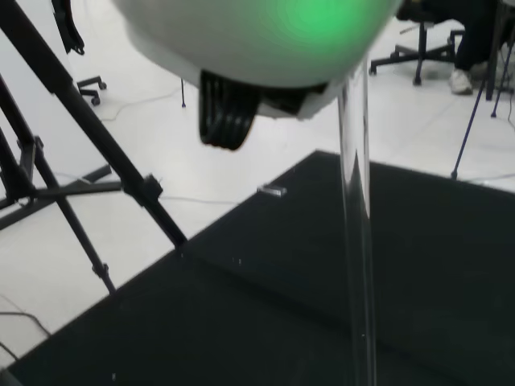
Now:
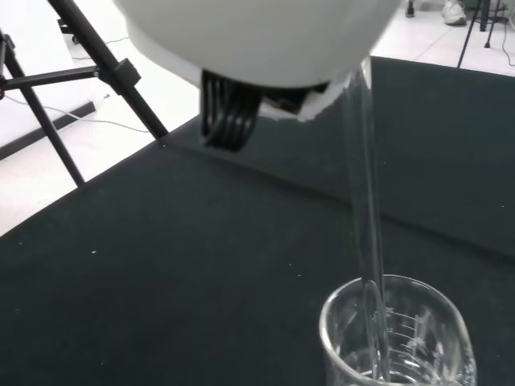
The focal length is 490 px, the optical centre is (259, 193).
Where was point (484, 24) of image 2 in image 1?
[489, 94]
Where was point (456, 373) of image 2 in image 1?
out of view
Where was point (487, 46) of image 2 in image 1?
[493, 116]
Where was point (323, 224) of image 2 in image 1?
[334, 356]
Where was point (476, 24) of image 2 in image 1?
[483, 94]
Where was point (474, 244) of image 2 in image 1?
out of view
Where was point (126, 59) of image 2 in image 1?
[151, 175]
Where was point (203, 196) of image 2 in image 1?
[219, 317]
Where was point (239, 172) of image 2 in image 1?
[253, 290]
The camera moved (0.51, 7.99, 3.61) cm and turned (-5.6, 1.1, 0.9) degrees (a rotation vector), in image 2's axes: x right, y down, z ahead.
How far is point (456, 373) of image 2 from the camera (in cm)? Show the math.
Match in image 1: out of view, so can't triangulate
Depth by eye ≈ 23.0 cm
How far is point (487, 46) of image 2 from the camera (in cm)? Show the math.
Match in image 1: (493, 116)
Lens distortion: small
Without the rotation = (493, 116) rotated by (5.6, -1.1, -0.9) degrees = (485, 63)
Disparity in y = 63 - 46 = 17 px
Pixels from centre = 63 - 193 = -130 px
Depth = (focal length * move down - pixels from centre * move ahead) / disparity = (490 * 7.99 - (-130) * 3.61) / 17 = (3915.1 - (-469.3)) / 17 = 4384.4 / 17 = 257.9 cm
